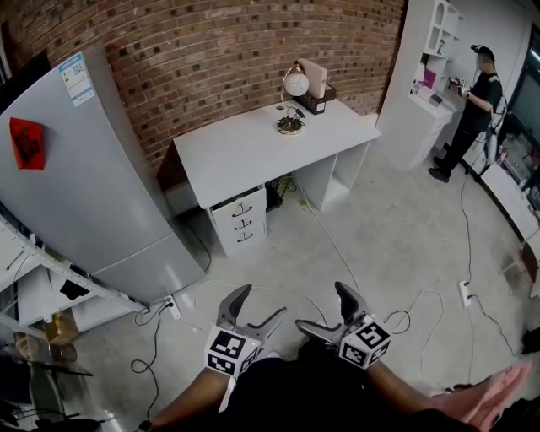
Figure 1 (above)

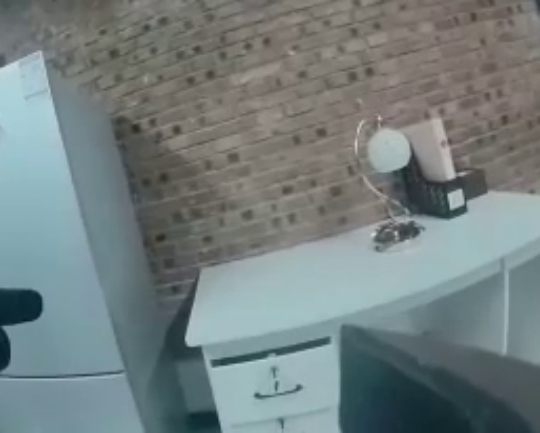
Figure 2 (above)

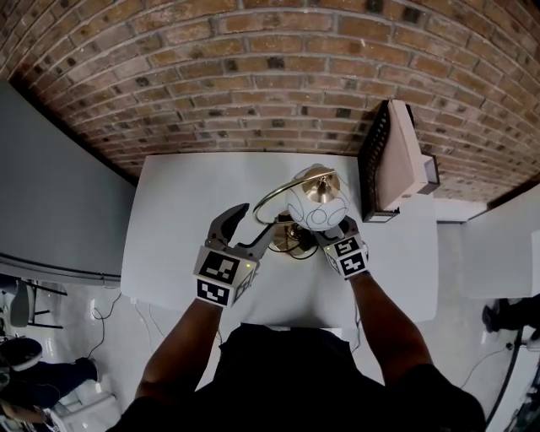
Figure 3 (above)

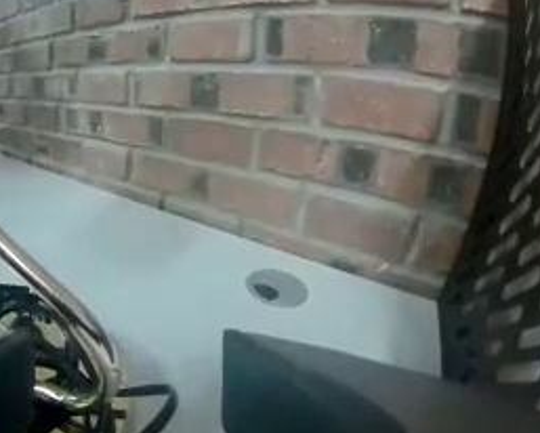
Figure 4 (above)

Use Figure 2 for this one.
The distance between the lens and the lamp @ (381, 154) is 3.3 feet.
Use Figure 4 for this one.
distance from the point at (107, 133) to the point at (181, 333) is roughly 1.1 feet
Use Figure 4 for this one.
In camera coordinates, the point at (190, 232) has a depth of 1.3 feet.
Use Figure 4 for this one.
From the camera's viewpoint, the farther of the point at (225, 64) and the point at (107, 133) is the point at (107, 133).
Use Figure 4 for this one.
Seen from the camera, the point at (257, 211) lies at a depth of 1.3 feet.
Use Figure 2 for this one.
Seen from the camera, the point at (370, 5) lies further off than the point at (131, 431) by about 1.8 feet.
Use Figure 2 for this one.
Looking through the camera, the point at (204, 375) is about 4.3 feet away.
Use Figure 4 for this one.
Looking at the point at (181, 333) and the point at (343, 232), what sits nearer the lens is the point at (181, 333).
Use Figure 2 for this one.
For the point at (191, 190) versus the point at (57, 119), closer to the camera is the point at (57, 119).
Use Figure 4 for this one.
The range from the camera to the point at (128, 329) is 0.7 feet.
